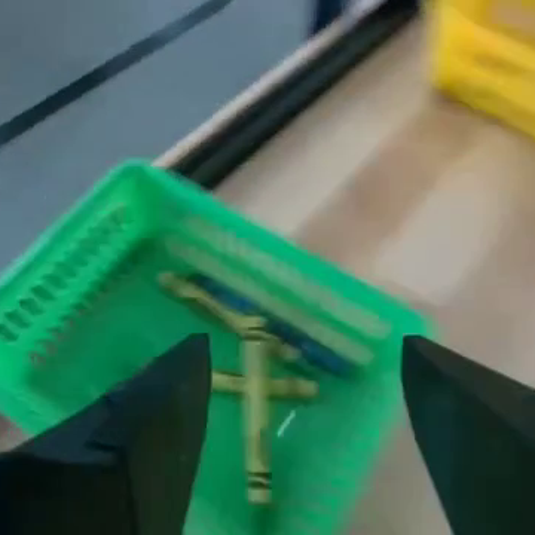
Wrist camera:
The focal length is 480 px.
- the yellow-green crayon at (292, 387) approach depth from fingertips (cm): 8.9
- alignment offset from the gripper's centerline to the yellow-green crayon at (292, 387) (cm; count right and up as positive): 0.2, -6.7
